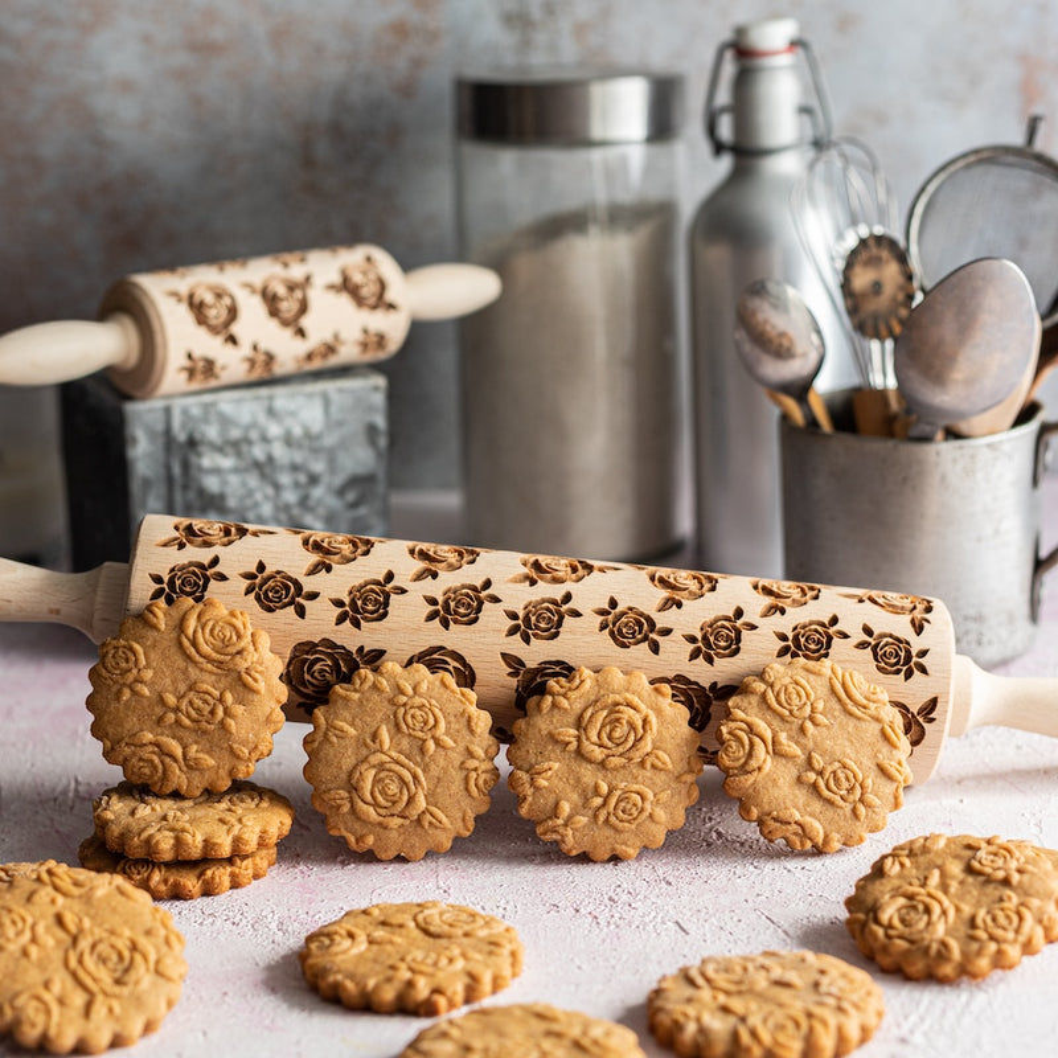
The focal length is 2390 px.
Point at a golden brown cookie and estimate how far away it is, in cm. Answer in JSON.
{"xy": [410, 956], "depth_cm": 80.0}
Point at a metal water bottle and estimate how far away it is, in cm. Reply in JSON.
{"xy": [738, 261], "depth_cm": 109.7}
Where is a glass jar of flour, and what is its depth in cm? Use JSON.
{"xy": [573, 315], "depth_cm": 111.8}
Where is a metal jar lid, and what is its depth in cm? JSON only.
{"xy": [570, 107], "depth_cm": 108.3}
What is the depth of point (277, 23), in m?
1.199
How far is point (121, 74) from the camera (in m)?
1.198
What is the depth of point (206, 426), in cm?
105.4
